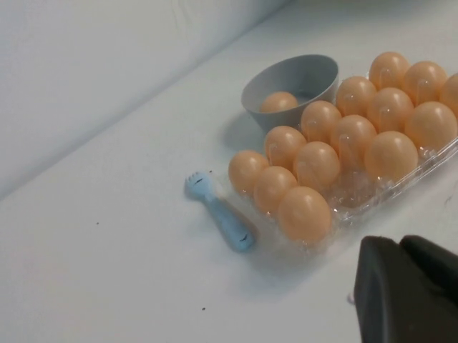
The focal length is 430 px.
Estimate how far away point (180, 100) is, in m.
0.735
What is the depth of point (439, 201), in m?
0.372
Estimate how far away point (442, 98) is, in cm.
39.7
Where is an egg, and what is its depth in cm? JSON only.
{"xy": [304, 217], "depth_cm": 33.5}
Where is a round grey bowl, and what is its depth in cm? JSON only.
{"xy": [309, 76], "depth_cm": 56.5}
